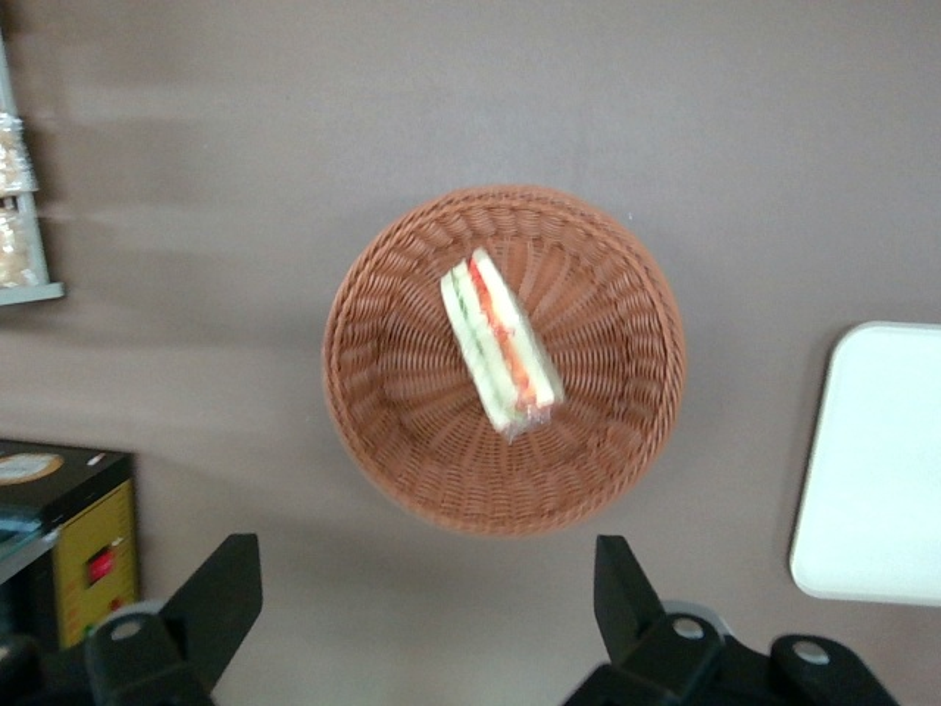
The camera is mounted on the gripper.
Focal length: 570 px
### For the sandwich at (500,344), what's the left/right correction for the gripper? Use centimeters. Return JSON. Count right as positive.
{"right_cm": 3.3}

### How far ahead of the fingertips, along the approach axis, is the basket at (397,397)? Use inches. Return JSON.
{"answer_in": 13.9}

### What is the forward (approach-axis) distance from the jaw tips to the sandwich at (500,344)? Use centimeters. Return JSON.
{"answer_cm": 25.8}

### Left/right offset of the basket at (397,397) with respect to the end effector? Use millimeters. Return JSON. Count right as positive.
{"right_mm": -55}

